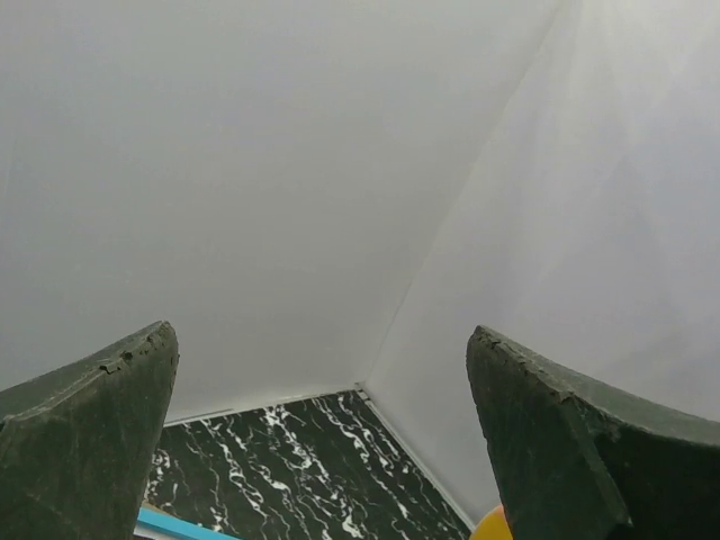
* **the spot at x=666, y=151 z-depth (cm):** 77.6
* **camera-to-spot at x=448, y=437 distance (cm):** 103.6
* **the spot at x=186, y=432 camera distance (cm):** 84.2
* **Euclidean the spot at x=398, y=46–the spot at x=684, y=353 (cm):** 63.4
